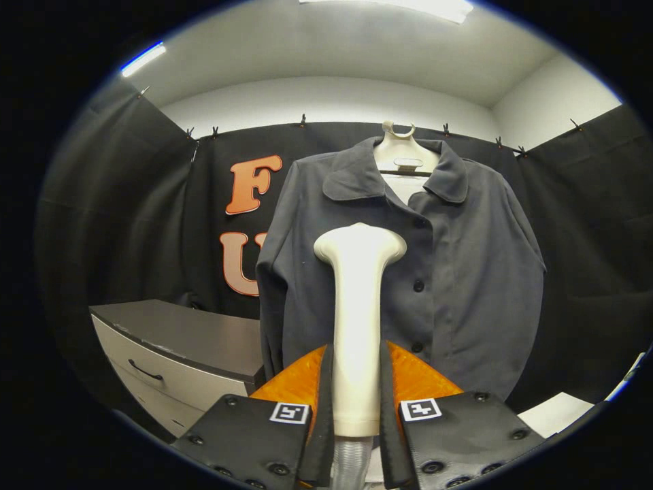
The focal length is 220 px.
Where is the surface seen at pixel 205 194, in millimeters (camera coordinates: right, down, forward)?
(-669, -313, 1060)

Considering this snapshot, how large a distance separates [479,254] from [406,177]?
18.6 centimetres

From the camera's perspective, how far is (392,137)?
380mm

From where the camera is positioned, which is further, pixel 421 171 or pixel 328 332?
pixel 421 171

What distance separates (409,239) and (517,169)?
1.411 metres

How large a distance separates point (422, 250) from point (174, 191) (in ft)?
4.093

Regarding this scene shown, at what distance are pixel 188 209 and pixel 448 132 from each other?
161.8 cm

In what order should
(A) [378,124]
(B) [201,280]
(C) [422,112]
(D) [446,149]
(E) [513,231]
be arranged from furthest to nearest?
(C) [422,112], (A) [378,124], (B) [201,280], (D) [446,149], (E) [513,231]

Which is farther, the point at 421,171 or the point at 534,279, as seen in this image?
the point at 421,171

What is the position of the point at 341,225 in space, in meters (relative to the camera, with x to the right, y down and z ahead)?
(0.020, -0.031, 0.312)

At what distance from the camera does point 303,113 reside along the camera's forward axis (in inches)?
51.90

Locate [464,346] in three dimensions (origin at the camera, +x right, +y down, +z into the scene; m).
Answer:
(0.192, 0.167, 0.241)

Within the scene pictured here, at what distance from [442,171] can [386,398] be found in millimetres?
366

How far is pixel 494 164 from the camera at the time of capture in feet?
3.241

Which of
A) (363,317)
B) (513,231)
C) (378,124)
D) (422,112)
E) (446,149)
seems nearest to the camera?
(363,317)

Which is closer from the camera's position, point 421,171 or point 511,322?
point 511,322

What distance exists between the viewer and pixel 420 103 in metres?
1.360

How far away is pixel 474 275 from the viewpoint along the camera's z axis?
0.881 ft

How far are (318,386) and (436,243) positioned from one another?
0.274 m

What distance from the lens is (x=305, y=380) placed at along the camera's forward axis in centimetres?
9.1

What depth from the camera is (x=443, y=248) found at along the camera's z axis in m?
0.289

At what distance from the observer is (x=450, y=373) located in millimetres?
229

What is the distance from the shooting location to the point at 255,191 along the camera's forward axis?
1.048 metres
